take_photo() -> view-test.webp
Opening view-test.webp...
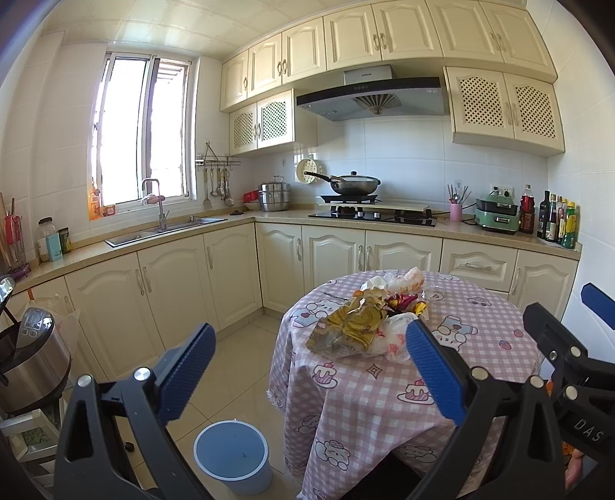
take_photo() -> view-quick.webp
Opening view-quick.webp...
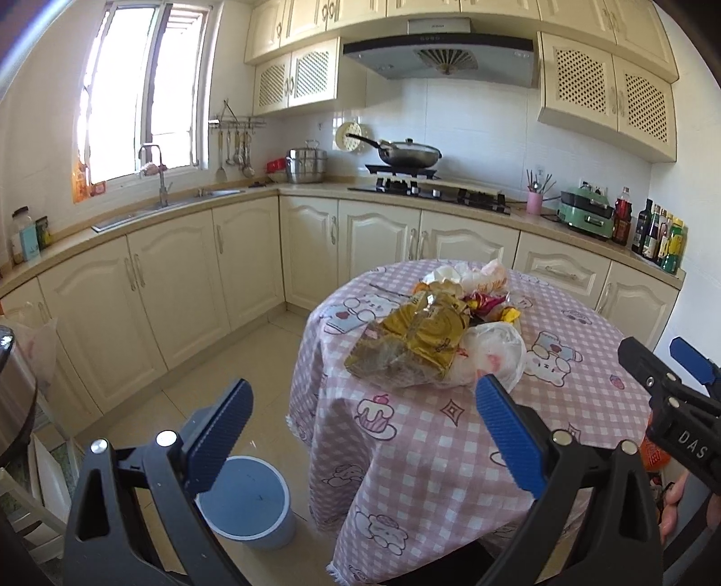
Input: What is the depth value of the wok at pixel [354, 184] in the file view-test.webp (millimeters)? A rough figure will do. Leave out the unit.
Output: 1401
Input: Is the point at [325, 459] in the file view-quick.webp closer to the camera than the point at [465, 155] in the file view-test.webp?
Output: yep
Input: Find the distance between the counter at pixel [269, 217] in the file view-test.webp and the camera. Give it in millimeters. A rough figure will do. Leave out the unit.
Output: 1543
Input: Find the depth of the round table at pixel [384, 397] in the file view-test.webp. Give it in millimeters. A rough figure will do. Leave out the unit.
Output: 271
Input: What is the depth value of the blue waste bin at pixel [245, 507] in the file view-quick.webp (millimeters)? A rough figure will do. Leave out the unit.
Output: 624
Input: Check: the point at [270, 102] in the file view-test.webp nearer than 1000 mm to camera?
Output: nope
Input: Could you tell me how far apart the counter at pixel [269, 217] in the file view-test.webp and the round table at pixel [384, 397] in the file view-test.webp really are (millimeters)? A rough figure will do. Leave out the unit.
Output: 1402
